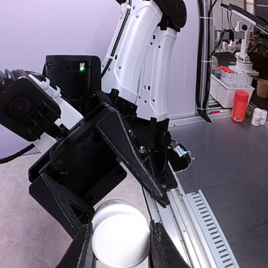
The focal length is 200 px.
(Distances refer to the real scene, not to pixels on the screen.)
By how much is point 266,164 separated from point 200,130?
0.794 feet

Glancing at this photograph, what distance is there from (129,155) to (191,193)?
34.9 cm

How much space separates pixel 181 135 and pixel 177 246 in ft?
1.176

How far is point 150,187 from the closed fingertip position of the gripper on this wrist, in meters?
0.033

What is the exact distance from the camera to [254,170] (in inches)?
18.05

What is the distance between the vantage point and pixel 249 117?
2.200 ft

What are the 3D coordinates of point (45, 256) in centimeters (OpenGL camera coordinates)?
(-16.7, -24.2, -30.6)

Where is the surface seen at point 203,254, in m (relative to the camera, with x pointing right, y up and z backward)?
(0.132, -0.219, -0.302)

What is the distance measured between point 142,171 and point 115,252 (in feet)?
0.172

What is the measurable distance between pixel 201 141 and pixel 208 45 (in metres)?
0.305

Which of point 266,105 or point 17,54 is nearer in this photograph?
point 17,54

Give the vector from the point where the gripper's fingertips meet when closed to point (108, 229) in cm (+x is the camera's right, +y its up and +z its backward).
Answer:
(-0.5, 0.9, 1.4)

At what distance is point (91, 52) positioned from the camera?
0.535m

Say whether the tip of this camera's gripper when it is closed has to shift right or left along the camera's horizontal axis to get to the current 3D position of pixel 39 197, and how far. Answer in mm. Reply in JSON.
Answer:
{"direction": "left", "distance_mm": 66}

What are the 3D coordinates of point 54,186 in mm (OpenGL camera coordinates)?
(-61, -41, -139)

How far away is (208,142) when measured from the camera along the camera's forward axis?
1.886 feet

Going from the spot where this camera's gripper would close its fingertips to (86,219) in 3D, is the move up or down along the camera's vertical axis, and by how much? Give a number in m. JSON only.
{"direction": "down", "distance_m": 0.021}

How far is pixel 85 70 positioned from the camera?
0.213 m

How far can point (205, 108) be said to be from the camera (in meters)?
0.687

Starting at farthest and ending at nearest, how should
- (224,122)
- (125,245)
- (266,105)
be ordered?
(266,105) > (224,122) > (125,245)

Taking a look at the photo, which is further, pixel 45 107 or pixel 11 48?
pixel 11 48

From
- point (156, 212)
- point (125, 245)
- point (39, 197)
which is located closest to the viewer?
point (125, 245)

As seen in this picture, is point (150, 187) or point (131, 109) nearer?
point (150, 187)

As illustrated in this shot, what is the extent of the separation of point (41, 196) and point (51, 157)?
3.4 centimetres

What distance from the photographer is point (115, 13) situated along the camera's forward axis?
48.7cm

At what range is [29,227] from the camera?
362mm

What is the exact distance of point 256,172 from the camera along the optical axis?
0.452 metres
